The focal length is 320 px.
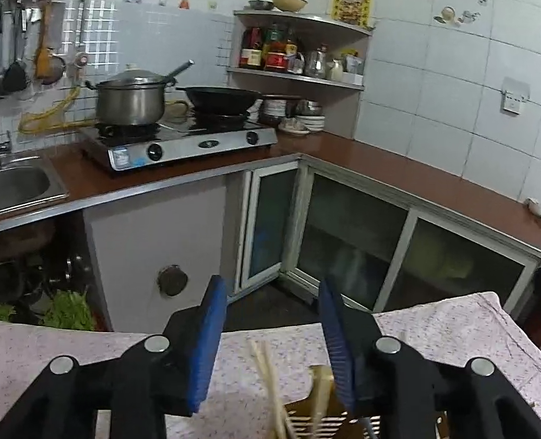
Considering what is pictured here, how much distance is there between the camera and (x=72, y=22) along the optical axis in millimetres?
892

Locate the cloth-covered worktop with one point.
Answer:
[10,374]

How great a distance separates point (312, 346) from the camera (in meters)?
0.44

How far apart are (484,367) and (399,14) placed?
6.052 ft

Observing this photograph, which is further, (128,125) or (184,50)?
(184,50)

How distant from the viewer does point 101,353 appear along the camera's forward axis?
1.172ft

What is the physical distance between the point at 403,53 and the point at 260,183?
1.06 meters

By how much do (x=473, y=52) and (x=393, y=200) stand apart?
92.0 cm

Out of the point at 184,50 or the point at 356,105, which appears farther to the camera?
the point at 356,105

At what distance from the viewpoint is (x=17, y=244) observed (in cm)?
67.8

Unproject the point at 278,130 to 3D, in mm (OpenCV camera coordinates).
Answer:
(45, -477, 1687)

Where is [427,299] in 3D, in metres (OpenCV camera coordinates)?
(0.630, 0.328, 1.167)

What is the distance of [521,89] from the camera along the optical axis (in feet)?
3.56

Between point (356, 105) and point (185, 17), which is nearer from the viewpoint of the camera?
point (185, 17)

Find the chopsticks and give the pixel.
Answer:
(271, 382)

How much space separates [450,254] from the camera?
1.06 metres

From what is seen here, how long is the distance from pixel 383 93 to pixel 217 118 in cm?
95.2

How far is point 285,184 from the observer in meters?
1.38

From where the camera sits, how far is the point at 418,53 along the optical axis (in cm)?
138.5
